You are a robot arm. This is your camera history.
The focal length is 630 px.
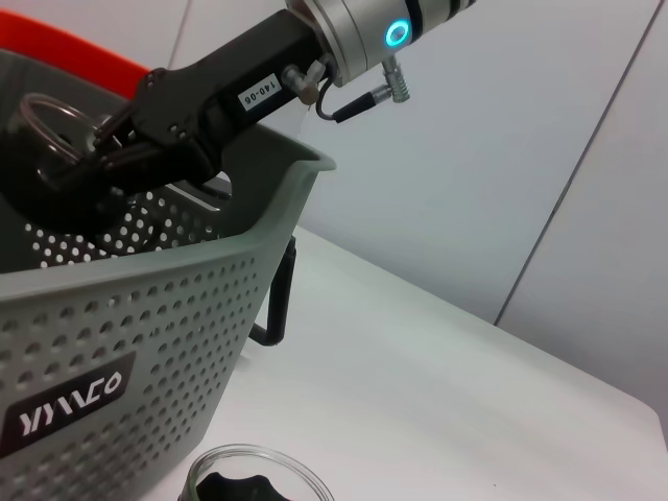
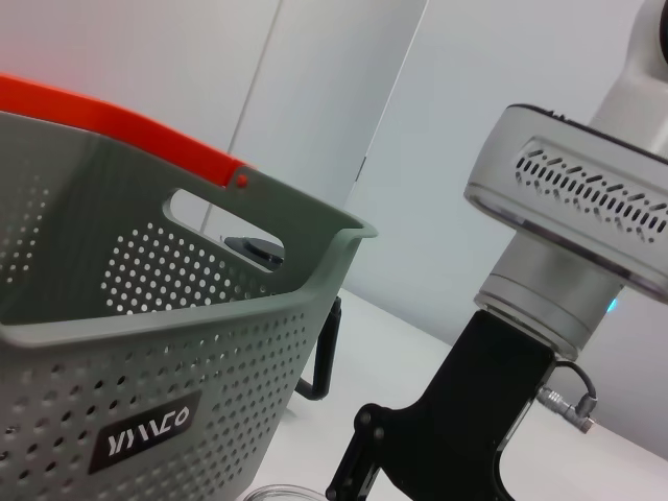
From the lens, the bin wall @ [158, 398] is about 25.8 cm away.
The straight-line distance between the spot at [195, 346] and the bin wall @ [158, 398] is 2.5 cm.
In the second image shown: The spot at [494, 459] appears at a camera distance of 29.2 cm.
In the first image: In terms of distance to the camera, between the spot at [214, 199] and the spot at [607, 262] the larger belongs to the spot at [607, 262].
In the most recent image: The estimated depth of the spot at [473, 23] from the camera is 96.1 cm.
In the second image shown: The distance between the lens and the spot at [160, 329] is 22.8 cm.
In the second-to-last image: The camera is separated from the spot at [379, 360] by 62.7 cm.
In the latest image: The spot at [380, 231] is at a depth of 104.5 cm.
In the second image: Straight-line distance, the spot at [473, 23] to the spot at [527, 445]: 61.4 cm.
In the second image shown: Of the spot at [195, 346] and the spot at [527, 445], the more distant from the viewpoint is the spot at [527, 445].
